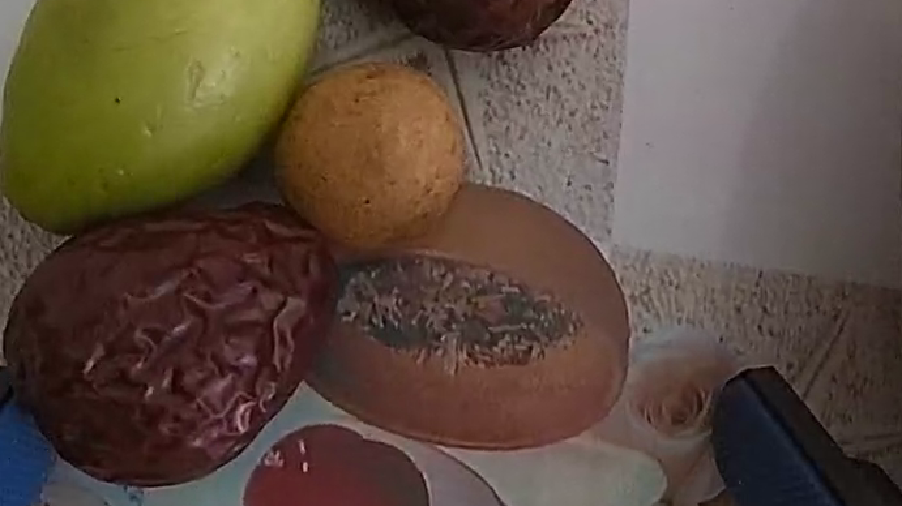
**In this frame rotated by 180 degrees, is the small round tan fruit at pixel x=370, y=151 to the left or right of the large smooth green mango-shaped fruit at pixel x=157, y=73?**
left

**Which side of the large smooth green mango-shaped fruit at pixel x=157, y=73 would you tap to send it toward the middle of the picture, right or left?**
left

